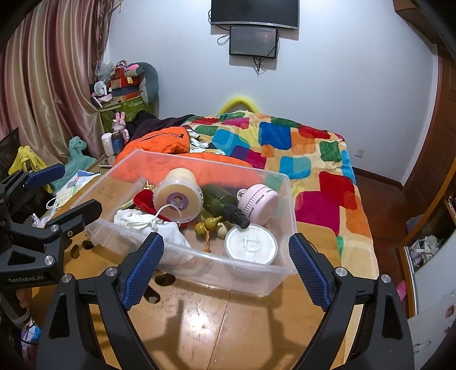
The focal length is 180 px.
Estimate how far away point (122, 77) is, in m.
1.189
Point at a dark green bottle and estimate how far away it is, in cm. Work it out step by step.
Pixel: (219, 202)
Opposite edges: (218, 216), (232, 195)
Size in pixels = sqrt((232 - 218)^2 + (216 - 195)^2) = 25 px
Real size ≈ 3.4 cm
Depth = focal length * real size / size in pixels = 180 * 3.4 / 25 = 24.5 cm
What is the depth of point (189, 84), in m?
1.475
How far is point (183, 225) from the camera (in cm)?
24.1
